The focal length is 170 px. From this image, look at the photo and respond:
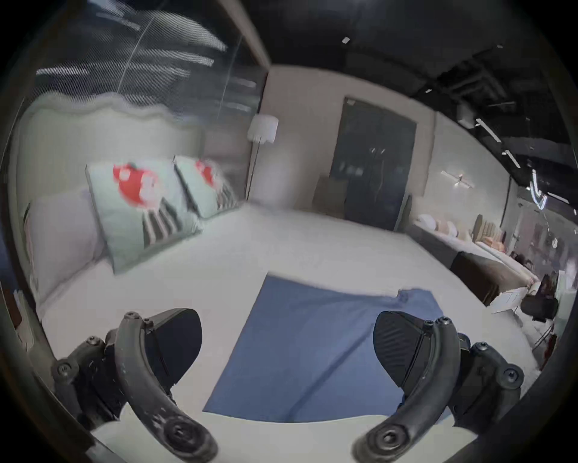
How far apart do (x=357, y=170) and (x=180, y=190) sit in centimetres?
265.3

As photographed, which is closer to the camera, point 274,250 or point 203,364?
point 203,364

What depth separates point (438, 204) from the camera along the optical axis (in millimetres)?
2429

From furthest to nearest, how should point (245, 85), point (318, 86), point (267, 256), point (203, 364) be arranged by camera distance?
point (318, 86) → point (245, 85) → point (267, 256) → point (203, 364)

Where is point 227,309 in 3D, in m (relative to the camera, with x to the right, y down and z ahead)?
(-0.143, 0.180, 0.350)

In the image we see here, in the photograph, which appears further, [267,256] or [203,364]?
[267,256]

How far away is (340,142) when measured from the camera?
2516 mm

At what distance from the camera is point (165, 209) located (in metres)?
0.51

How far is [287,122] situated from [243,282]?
281.1 centimetres

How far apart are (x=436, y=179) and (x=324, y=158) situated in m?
2.29

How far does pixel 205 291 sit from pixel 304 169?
2.64 m

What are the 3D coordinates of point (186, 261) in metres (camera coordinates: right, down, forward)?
(-0.331, 0.098, 0.479)

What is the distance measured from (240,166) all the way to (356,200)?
6.551 ft

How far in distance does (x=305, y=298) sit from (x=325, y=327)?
0.10 m

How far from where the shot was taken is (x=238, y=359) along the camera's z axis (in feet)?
0.79

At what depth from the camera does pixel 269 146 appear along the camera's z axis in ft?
8.56

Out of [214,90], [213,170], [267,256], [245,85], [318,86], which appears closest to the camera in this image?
[267,256]

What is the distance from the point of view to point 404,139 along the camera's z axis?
2323 mm

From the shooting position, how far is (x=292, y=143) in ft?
8.45

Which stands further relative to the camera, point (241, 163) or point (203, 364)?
point (241, 163)

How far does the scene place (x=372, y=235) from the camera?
1129 mm

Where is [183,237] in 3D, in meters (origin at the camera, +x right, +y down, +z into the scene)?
(-0.410, 0.025, 0.578)

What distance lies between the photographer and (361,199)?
9.153ft
